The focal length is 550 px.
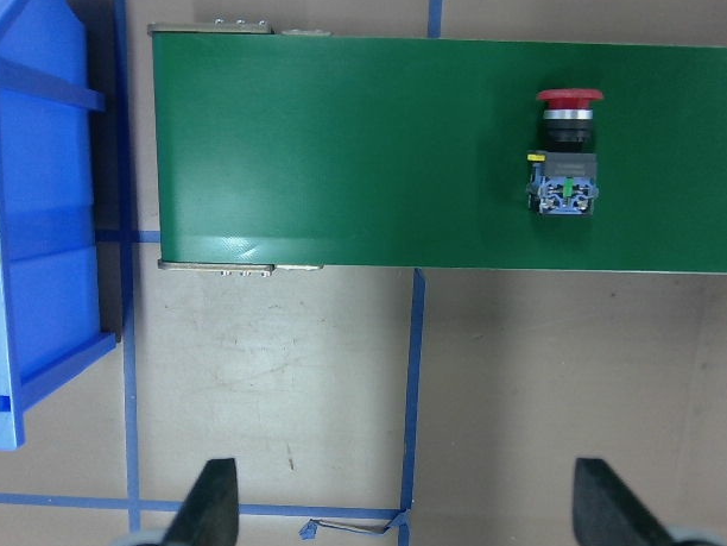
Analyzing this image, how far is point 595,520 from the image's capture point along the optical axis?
13.1cm

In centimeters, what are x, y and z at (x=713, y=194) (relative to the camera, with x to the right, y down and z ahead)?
(23.7, -5.3, 37.1)

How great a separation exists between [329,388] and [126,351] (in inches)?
6.80

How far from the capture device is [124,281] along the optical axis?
0.453m

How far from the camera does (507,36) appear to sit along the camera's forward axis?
0.419m

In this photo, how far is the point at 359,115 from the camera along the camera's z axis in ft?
1.195

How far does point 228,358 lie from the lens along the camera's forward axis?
1.522ft

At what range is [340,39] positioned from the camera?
0.355m

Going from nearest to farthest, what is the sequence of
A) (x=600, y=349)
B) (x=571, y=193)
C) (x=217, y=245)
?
(x=571, y=193) < (x=217, y=245) < (x=600, y=349)

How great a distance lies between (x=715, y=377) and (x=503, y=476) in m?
0.199

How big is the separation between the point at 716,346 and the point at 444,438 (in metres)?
0.242

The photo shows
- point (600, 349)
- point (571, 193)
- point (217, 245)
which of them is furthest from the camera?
point (600, 349)

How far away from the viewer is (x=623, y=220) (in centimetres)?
37.4

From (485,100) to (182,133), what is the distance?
20.1 centimetres

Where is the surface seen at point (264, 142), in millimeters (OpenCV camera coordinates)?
(-66, -87, 367)

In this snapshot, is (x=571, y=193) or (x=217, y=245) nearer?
(x=571, y=193)

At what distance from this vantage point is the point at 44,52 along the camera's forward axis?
35.5 centimetres

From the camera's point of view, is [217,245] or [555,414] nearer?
[217,245]

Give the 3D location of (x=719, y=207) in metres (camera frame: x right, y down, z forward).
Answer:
(0.242, -0.045, 0.372)

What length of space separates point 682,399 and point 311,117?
38.6 centimetres

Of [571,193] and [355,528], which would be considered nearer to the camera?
[571,193]

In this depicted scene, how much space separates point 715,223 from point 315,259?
0.901 ft

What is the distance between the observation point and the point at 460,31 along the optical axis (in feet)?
1.374
